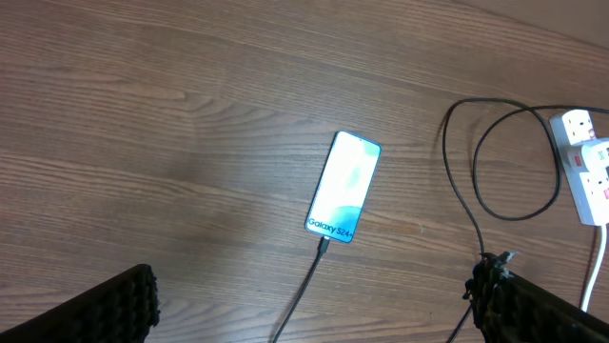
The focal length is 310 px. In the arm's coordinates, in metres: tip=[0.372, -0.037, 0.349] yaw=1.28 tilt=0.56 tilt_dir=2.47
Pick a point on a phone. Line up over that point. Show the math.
Phone: at (349, 168)
Going straight down, the gripper lands at: (248, 210)
Offset right in the picture ~ 0.149 m
Offset up in the picture ~ 0.062 m
Picture right, in the arm's axes = (cos(yaw), sin(yaw)) = (cos(1.28), sin(1.28)) = (0.287, 0.958)
Picture up, in the arm's axes = (-sin(yaw), cos(yaw)) = (-0.958, 0.287)
Move = offset right * picture right + offset up * picture up = 0.149 * (0.287, 0.958) + 0.062 * (-0.958, 0.287) = (-0.017, 0.161) m
New position = tip + move = (0.372, -0.037) + (-0.017, 0.161) = (0.355, 0.124) m
Length of the move = sqrt((-0.017)**2 + 0.161**2) = 0.162 m
Already lined up (within 0.02 m)? 0.162 >= 0.02, so no
